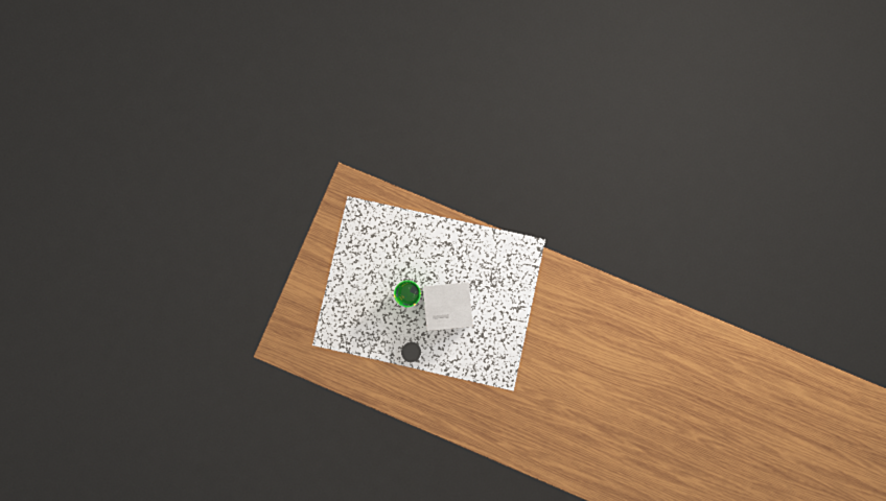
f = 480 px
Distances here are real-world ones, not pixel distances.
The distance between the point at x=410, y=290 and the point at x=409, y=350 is 15.0 cm.
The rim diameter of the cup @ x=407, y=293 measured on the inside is 6.0 cm.
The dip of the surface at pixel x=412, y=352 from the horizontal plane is 0 deg.
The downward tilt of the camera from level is 86 deg.
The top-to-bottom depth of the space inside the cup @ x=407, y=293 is 7.0 cm.
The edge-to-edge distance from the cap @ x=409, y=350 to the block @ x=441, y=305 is 4.8 cm.
